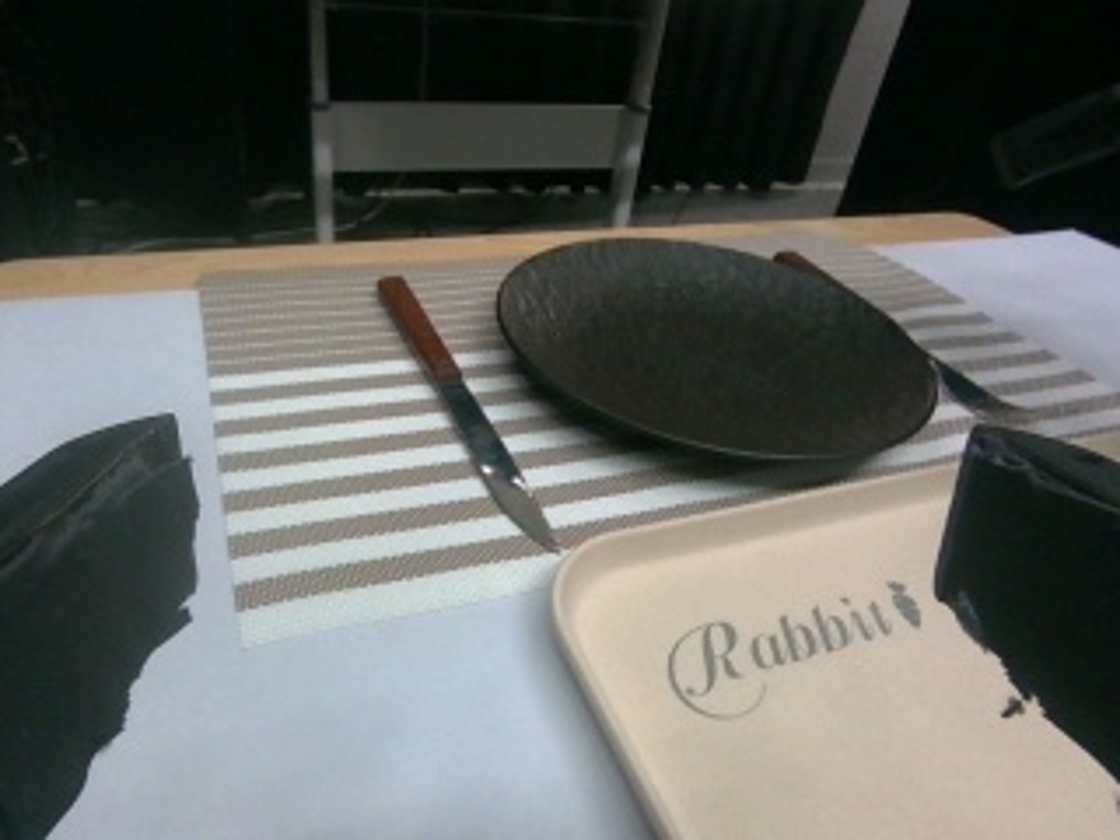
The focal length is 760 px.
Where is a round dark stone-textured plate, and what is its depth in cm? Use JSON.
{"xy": [712, 348], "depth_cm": 38.1}
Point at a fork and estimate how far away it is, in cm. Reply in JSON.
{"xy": [985, 407], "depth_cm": 37.4}
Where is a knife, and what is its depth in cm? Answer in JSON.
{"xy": [495, 463], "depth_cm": 30.0}
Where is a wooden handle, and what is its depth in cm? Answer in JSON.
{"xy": [397, 299], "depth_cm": 39.1}
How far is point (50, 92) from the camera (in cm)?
165.2
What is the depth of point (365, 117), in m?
1.700
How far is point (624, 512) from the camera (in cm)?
28.6
